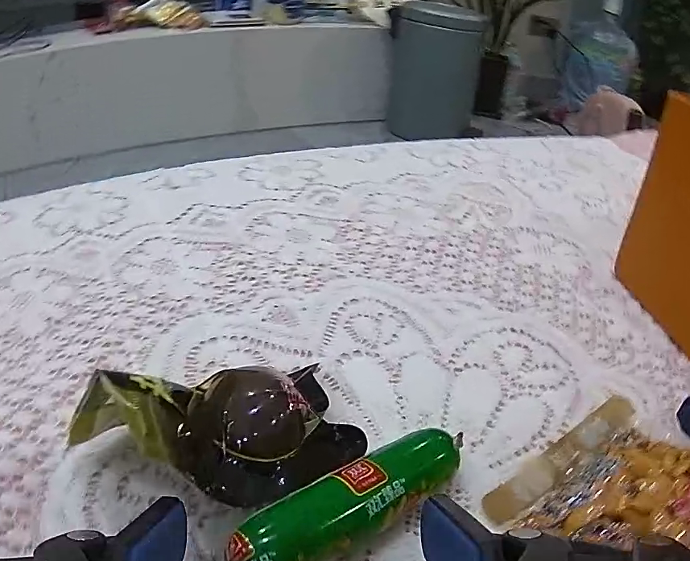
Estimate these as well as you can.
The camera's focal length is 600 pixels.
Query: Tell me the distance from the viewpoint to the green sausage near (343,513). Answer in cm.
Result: 16.6
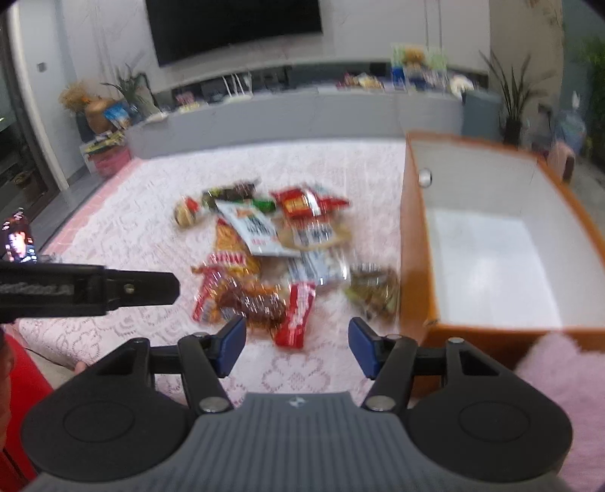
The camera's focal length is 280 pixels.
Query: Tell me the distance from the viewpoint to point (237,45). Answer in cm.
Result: 147.7
